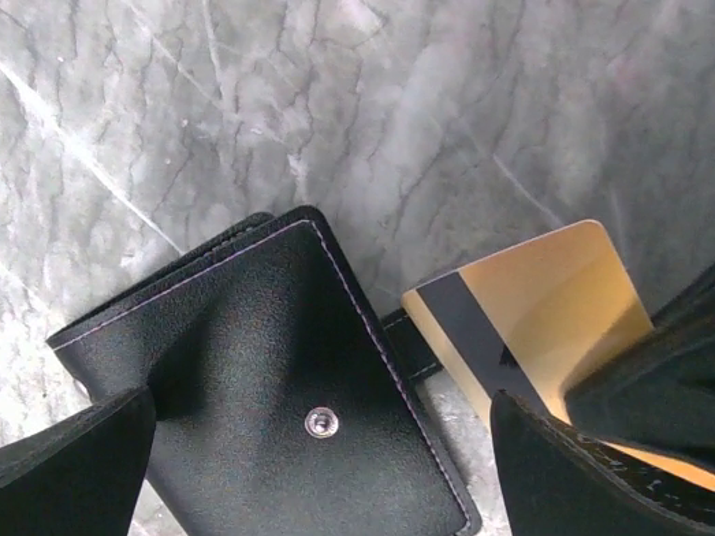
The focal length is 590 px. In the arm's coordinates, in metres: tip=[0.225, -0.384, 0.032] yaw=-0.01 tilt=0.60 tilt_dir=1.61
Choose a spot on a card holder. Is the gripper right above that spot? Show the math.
Card holder: pixel (304, 475)
Spot straight below the gripper: (321, 396)
Offset right in the picture: about -0.005 m
Offset up in the picture: about -0.023 m
Picture right, in the arm's axes = (cos(yaw), sin(yaw)) = (cos(-0.01), sin(-0.01)) = (1.000, -0.010)
Picture up, in the arm's axes = (-sin(yaw), cos(yaw)) = (0.010, 1.000)
Move = offset right * picture right + offset up * picture up = -0.005 * (1.000, -0.010) + (-0.023) * (0.010, 1.000) = (-0.005, -0.023) m
Goal = tip + move = (0.225, -0.384) + (-0.005, -0.023) = (0.220, -0.407) m
Length of the move = sqrt((-0.005)^2 + (-0.023)^2) = 0.024 m
Lined up (within 0.02 m)? 0.024 >= 0.02, so no
